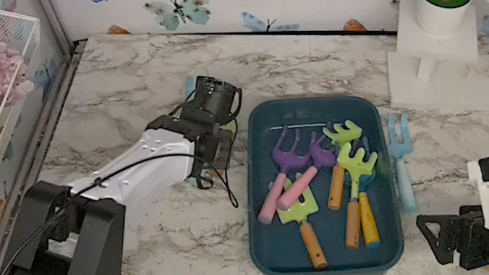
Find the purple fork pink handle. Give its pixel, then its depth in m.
(286, 161), 1.034 m
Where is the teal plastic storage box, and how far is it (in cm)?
(281, 252), 91.6 cm
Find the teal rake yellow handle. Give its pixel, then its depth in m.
(370, 233), 0.928 m
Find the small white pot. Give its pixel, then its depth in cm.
(445, 3), 97.3 cm
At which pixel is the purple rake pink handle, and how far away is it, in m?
(321, 155), 1.039 m
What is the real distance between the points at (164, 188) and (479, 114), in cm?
72.3
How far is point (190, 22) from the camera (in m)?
1.259
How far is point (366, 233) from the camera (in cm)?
92.8
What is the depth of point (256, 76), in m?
1.186
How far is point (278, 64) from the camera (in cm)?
120.6
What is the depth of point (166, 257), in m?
0.923
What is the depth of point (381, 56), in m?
1.214
